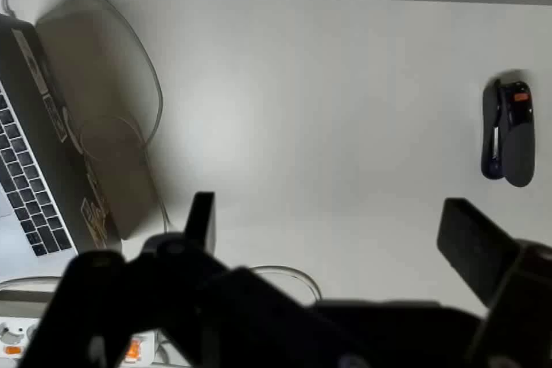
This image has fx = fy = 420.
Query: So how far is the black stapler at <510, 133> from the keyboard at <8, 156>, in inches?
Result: 24.5in
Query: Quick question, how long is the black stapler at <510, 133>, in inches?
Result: 4.8in
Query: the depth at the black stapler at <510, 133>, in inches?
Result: 19.7in
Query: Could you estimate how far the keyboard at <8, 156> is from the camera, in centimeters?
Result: 54.4cm
